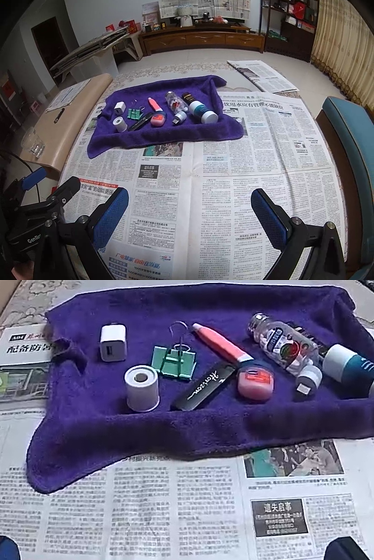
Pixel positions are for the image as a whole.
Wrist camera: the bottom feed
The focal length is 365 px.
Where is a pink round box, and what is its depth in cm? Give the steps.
Pixel: (255, 384)
Edge pixels: (237, 382), (273, 382)
Size in pixels = 273 − 237 = 36 px
True size ≈ 3.4 cm
Distance from the camera = focal length × true size / size in pixels = 365 × 3.4 / 36 = 34.5 cm
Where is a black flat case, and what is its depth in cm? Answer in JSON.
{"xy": [205, 387], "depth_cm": 32.8}
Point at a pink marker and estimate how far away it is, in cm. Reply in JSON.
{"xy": [221, 344], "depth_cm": 36.9}
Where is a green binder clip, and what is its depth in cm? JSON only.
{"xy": [173, 363], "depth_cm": 35.0}
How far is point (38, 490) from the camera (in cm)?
27.5
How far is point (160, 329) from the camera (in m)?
0.402
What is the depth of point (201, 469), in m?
0.290
